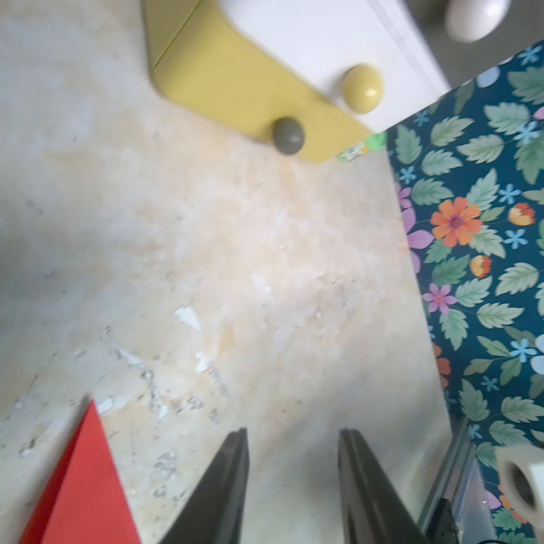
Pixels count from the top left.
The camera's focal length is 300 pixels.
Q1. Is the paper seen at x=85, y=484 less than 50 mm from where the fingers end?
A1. No

